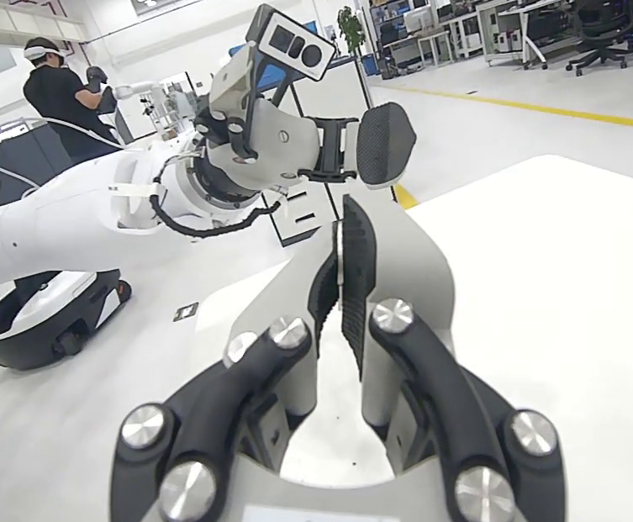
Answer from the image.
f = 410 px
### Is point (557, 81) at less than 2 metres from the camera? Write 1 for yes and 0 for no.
0

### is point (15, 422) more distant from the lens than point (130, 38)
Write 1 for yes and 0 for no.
0

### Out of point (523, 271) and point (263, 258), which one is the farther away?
point (263, 258)

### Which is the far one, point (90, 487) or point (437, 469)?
point (90, 487)

